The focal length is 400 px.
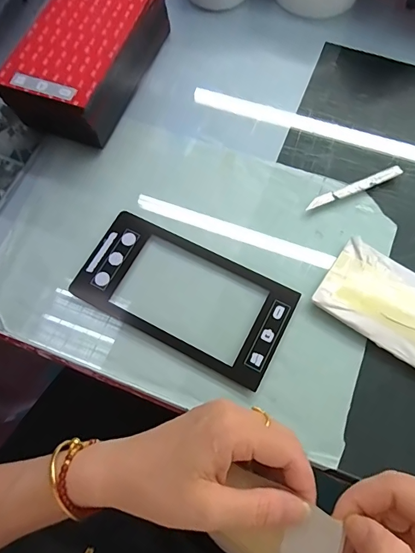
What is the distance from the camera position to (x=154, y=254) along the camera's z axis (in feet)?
1.29

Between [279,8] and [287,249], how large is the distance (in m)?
0.39

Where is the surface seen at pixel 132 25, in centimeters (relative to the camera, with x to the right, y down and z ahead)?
(-7.8, -26.2, 41.7)

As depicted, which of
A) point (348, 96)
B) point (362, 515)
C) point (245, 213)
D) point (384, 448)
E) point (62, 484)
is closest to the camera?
point (362, 515)

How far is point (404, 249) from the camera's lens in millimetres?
400

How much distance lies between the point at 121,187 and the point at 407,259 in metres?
0.30

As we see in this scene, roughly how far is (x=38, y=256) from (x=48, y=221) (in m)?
0.04

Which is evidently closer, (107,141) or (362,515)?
(362,515)

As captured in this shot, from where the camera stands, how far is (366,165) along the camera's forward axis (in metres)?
0.43

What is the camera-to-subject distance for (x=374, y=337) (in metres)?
0.36

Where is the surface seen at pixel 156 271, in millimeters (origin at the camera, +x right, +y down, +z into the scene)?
(-50, -5, 386)

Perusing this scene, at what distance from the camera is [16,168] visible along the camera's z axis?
439 millimetres

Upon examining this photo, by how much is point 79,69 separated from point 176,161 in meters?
0.13

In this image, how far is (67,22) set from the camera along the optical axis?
41.8 cm

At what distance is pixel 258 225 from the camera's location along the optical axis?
1.369 feet

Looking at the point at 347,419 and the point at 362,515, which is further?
the point at 347,419

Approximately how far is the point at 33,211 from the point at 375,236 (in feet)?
1.16

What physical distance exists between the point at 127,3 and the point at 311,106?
23.0 cm

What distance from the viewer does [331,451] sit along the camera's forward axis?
0.34m

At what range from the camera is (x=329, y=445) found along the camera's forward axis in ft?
1.12

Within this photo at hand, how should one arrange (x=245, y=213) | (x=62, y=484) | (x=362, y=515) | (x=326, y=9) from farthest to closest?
(x=326, y=9) → (x=245, y=213) → (x=62, y=484) → (x=362, y=515)

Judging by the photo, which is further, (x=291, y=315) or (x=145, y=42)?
(x=145, y=42)

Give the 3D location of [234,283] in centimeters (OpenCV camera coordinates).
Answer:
(2.6, 0.7, 38.7)
